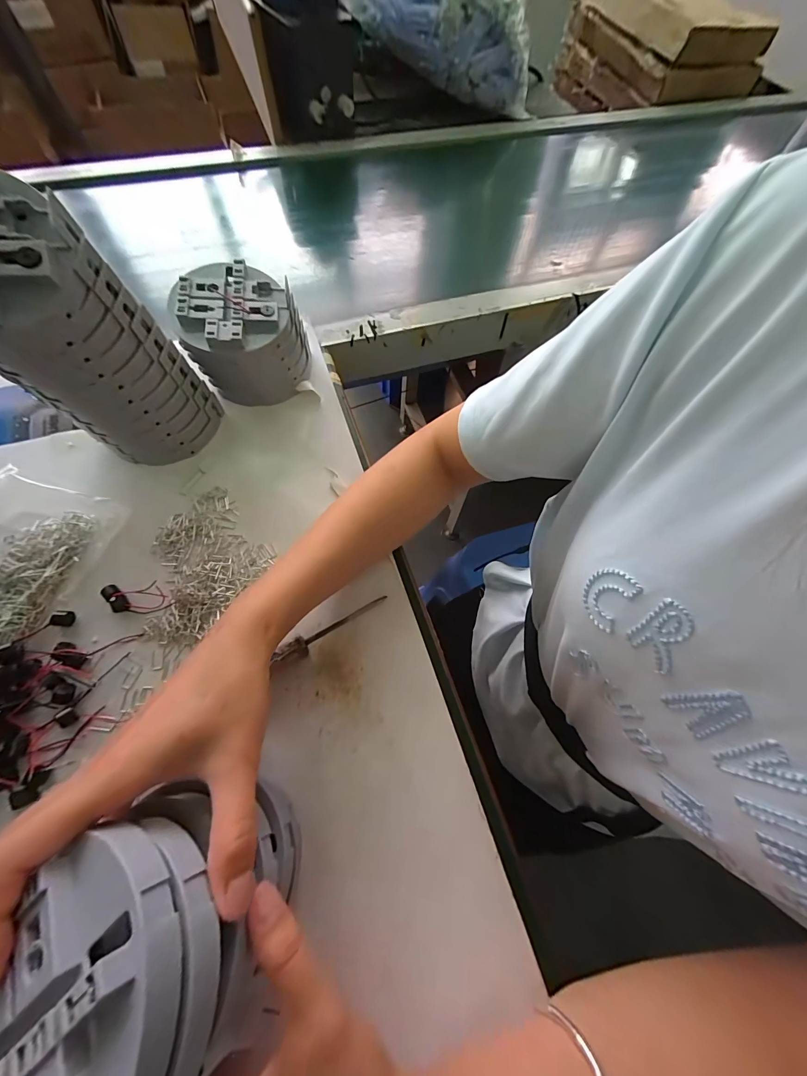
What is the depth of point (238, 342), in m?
0.31
